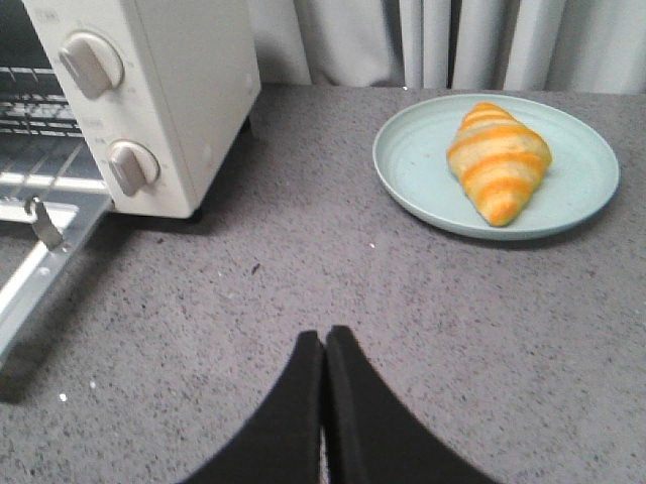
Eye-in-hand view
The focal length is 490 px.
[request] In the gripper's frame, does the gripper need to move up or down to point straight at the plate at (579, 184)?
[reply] Down.
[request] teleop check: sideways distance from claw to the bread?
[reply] 5.6 inches right.
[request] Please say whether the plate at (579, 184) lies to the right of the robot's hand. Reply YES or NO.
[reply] YES.
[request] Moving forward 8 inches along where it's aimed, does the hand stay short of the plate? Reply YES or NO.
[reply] YES.
